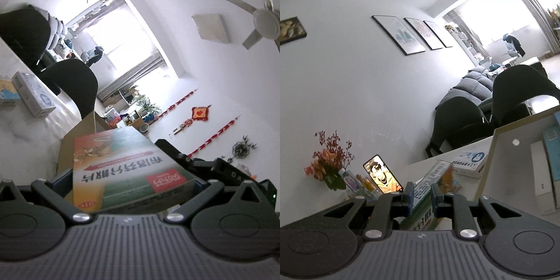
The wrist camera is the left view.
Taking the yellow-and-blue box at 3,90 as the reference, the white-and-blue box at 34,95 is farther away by 0.09 m.
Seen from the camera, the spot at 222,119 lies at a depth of 2.53 m.
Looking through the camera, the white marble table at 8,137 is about 0.19 m away.
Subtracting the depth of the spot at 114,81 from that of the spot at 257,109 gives -2.52 m.
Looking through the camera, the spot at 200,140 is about 2.53 m away.
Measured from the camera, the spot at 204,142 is 2.48 m away.
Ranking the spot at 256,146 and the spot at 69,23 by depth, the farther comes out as the spot at 69,23.
